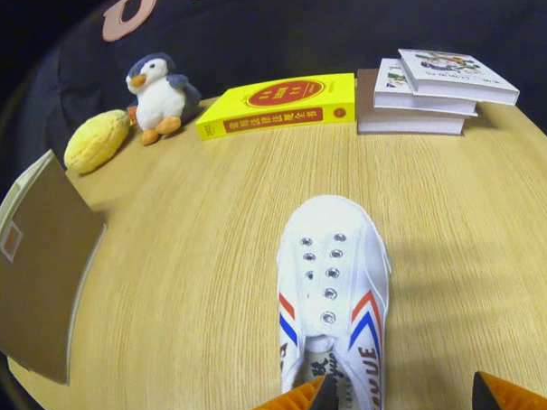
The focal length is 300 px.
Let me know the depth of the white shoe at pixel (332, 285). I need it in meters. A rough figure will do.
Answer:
It's about 0.19 meters away.
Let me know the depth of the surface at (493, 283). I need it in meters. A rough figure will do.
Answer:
It's about 0.19 meters away.
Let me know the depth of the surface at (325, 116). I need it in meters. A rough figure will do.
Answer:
It's about 0.45 meters away.
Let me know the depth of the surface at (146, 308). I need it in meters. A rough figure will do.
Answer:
It's about 0.28 meters away.
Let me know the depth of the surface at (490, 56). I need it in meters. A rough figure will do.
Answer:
It's about 0.47 meters away.
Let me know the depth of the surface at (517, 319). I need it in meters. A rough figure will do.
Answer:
It's about 0.16 meters away.
